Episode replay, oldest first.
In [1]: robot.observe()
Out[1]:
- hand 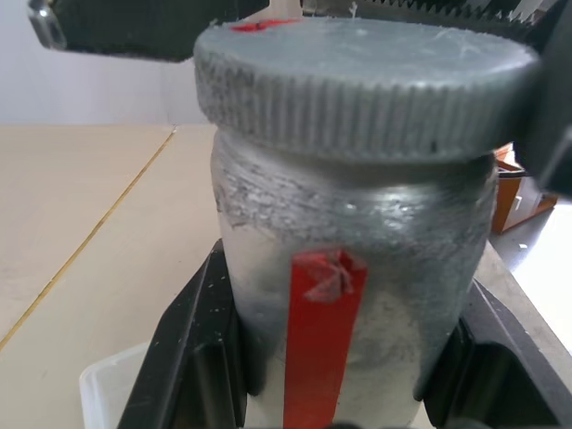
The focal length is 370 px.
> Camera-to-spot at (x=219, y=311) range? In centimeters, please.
6.3 centimeters.
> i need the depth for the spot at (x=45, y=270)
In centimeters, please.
30.8 centimeters.
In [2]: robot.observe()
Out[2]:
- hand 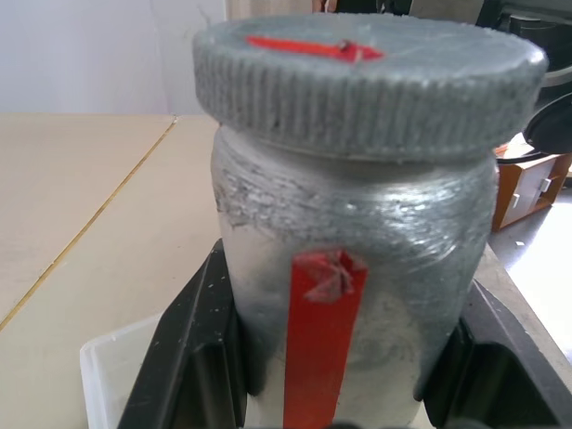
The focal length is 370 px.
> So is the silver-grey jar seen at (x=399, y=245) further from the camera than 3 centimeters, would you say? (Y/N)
Y.
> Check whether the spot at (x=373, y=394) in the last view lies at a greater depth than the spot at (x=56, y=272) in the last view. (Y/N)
N.
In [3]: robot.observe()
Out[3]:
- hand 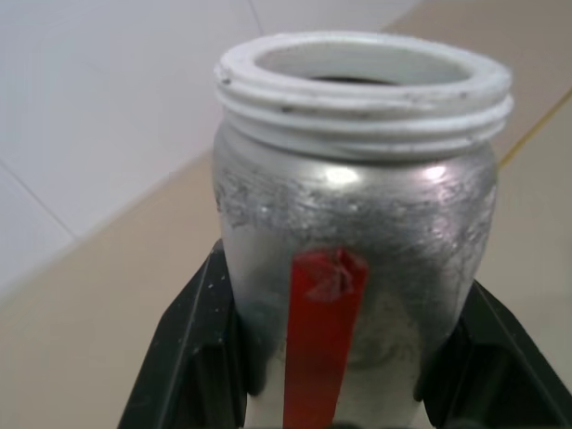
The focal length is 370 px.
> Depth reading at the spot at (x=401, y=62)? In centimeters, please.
6.3 centimeters.
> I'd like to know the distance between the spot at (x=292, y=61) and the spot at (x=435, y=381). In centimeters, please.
6.4 centimeters.
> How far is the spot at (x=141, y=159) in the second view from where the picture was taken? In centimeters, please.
46.5 centimeters.
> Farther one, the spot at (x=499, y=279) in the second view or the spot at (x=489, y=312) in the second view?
The spot at (x=499, y=279) in the second view.
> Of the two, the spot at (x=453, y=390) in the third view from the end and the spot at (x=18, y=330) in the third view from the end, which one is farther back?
The spot at (x=18, y=330) in the third view from the end.
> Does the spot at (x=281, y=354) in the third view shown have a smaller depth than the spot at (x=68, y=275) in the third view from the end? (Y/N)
Y.
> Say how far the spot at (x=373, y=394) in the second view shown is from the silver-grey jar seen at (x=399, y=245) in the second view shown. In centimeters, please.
3.0 centimeters.
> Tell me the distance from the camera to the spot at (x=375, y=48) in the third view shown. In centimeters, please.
6.3 centimeters.
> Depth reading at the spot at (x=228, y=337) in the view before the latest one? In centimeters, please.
6.0 centimeters.
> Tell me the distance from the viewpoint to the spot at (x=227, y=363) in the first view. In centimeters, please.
6.1 centimeters.
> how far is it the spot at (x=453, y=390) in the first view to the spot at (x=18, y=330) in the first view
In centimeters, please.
29.6 centimeters.
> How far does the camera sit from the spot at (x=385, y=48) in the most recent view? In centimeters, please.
6.3 centimeters.
